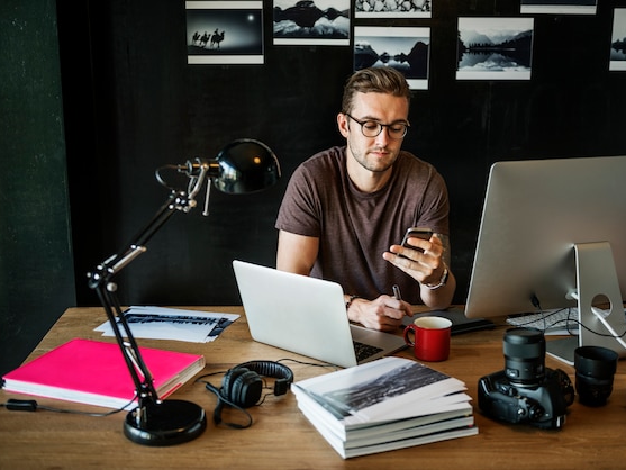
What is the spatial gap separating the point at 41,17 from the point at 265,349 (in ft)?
5.40

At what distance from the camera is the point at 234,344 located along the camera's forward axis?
169cm

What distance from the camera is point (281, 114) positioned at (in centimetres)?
275

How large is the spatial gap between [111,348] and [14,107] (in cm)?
136

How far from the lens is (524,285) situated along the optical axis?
162 cm

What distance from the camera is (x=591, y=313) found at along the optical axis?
5.34 ft

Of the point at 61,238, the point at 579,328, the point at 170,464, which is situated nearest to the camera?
the point at 170,464

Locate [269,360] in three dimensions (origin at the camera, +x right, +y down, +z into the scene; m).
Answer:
(-0.10, 0.29, 1.56)

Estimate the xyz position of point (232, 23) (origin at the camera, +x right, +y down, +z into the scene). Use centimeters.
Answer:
(-33, -85, 269)

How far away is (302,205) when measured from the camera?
2.25 m

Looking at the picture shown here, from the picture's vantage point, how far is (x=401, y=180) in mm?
2316

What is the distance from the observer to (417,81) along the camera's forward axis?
2.73 m

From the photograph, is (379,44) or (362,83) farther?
(379,44)

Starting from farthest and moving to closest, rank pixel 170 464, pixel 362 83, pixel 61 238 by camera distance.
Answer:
pixel 61 238 → pixel 362 83 → pixel 170 464

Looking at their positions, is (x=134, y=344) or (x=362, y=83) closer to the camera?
(x=134, y=344)

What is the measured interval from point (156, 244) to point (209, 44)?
2.82 ft

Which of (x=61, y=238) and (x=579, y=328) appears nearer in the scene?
(x=579, y=328)

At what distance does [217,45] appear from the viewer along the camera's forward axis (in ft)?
8.85

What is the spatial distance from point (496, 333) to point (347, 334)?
518mm

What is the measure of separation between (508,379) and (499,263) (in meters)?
0.35

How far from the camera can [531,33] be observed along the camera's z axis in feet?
8.94

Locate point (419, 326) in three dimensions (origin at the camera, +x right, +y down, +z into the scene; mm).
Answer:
(253, 217, 1579)

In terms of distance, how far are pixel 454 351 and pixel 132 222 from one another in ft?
5.45
